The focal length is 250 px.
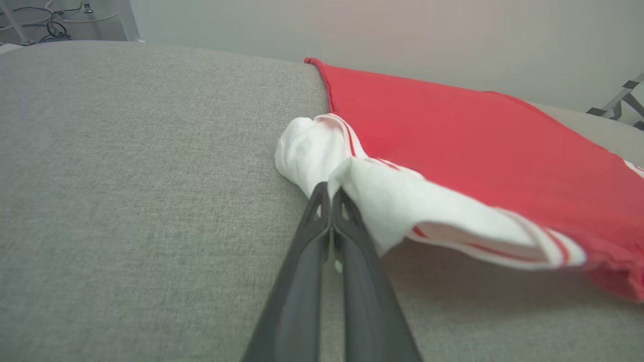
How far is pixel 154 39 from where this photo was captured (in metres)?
0.483

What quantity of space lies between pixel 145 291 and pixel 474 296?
0.558ft

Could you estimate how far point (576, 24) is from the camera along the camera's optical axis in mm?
477

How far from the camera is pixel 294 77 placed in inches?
10.27

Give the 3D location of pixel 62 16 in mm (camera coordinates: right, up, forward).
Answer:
(-1128, 682, 992)

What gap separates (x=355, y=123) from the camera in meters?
0.211

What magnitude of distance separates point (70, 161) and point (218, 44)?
435 mm

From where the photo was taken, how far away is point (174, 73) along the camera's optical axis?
0.229 m

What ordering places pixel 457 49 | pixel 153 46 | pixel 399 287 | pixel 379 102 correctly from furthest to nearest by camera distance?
pixel 457 49 → pixel 153 46 → pixel 379 102 → pixel 399 287

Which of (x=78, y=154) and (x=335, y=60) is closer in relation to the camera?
(x=78, y=154)

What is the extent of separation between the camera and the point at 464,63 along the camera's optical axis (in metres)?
0.539

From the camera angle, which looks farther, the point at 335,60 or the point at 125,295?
the point at 335,60

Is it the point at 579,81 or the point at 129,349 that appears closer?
the point at 129,349

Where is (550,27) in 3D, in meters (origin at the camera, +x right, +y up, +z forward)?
(0.476, 0.303, 0.482)

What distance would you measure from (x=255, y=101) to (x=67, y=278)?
6.56 inches

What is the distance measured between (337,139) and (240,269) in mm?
89

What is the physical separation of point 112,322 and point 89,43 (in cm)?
31.0

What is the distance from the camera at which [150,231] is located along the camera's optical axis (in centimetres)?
12.7

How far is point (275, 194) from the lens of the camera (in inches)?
6.09

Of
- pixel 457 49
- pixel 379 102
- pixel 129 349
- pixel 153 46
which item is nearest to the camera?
pixel 129 349

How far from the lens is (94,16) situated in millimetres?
1040

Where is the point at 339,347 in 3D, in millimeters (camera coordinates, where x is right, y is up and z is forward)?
(8, -80, 110)

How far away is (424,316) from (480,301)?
38 millimetres
